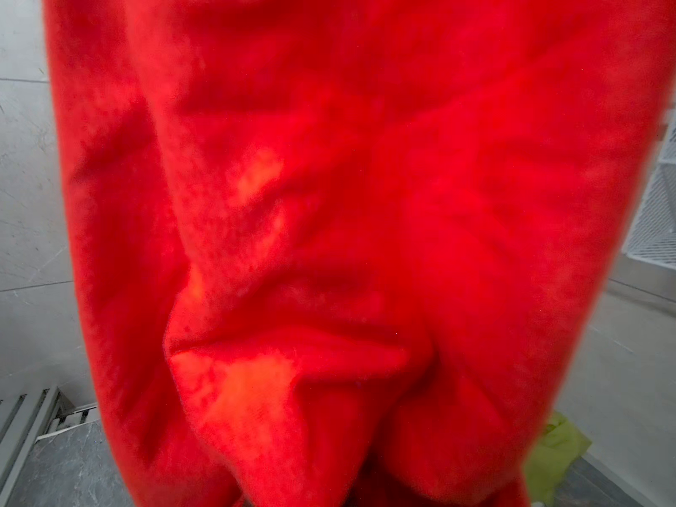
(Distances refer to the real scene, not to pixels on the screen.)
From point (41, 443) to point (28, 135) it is 39.4 cm.
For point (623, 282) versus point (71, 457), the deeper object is point (623, 282).
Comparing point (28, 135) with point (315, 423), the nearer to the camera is point (315, 423).
